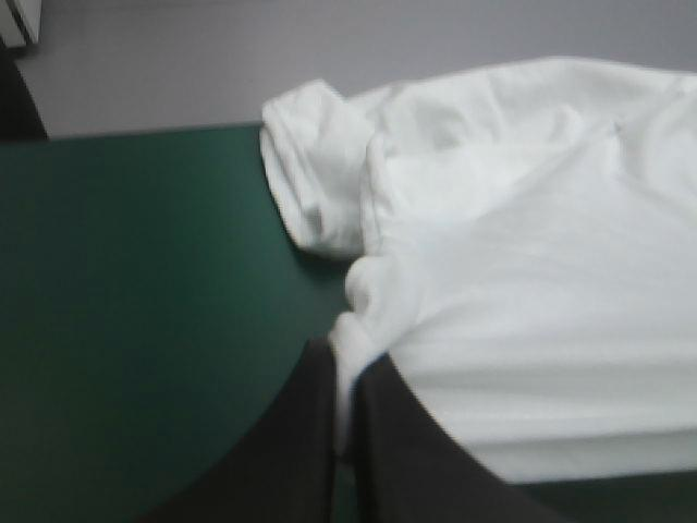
What's the depth of pixel (202, 272) in this frame?
About 320 mm
camera to pixel (102, 135) distance pls
About 386 mm
how far is it pixel (202, 272) to pixel (102, 135)
About 144 mm
For this photo, is the short sleeve at (310, 175) or pixel (288, 465) closer to the camera?
Pixel (288, 465)
Tell me the distance between the camera and pixel (45, 229).
About 335 mm
